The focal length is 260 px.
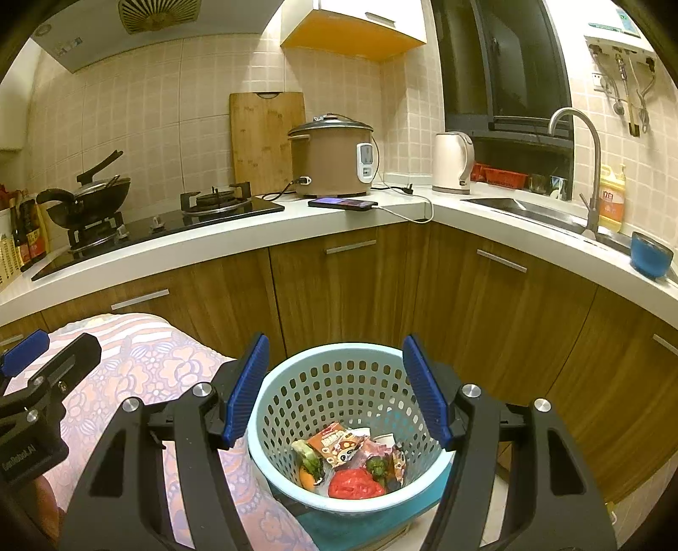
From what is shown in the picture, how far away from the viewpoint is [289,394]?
374mm

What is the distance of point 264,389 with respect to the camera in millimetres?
326

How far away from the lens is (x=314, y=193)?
739 mm

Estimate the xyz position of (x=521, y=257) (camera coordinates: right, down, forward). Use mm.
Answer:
(405, -42, 475)

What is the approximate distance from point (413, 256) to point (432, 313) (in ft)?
0.646

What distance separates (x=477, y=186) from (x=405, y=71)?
25.06 inches

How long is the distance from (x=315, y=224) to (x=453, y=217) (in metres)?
0.348

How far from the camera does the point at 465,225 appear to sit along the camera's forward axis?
1.920 ft

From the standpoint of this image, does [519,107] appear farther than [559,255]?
Yes

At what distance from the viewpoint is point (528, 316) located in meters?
0.484

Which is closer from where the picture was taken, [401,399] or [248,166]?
[401,399]

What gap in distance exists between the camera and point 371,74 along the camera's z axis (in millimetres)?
1029

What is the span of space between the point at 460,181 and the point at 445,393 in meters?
0.968

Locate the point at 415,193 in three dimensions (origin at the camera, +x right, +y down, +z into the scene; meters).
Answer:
(0.257, -0.273, 0.811)

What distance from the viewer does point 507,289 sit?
52.7 cm

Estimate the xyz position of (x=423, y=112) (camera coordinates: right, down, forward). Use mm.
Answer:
(409, -787, 1031)

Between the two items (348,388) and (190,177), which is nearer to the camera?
(348,388)

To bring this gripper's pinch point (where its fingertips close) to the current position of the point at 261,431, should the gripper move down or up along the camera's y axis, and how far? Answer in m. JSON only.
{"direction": "down", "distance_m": 0.158}

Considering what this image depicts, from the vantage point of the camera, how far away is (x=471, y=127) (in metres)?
1.026

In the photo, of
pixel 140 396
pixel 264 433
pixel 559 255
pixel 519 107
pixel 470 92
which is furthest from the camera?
pixel 470 92

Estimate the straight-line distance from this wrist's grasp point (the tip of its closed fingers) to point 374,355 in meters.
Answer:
0.291

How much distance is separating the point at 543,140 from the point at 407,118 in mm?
636

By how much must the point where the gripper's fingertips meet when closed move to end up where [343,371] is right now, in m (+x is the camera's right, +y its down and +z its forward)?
(0.008, 0.123, 0.288)

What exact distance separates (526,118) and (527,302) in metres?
0.880

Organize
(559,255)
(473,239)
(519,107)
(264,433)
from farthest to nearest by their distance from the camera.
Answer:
(519,107) > (473,239) > (559,255) > (264,433)

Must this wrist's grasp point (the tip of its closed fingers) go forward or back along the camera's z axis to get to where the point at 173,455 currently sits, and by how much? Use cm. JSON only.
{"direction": "forward", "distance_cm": 4.0}

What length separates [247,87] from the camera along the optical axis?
2.663 feet
